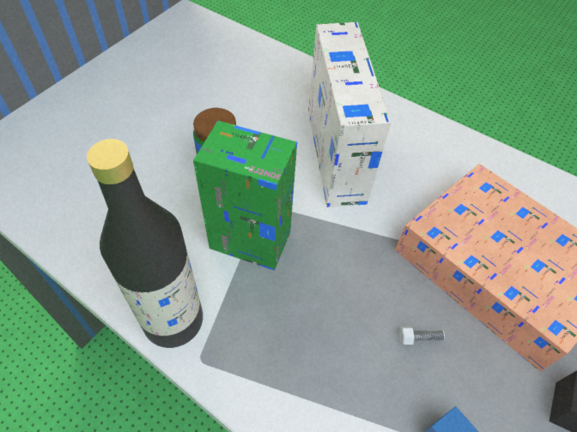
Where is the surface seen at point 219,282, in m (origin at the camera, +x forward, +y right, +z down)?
(0.621, -0.090, 0.086)

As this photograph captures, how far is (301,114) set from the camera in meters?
0.805

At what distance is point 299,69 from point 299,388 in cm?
56.0

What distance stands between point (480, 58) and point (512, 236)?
1.814 meters

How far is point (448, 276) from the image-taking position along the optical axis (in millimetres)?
602

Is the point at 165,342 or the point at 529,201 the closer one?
the point at 165,342

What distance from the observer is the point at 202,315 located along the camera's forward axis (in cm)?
58.4

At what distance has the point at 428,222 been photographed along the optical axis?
0.612 meters

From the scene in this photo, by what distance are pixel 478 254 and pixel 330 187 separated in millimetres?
201

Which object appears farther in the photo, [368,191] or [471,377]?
[368,191]

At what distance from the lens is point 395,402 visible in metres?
0.546

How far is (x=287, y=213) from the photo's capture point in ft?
1.955

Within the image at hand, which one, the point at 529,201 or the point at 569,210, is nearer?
the point at 529,201

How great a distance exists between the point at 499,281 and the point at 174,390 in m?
1.004

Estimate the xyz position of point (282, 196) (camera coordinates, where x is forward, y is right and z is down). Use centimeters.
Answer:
(53.4, -0.7, -2.1)

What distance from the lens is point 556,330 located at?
0.537 meters

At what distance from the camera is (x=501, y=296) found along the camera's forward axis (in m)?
0.558
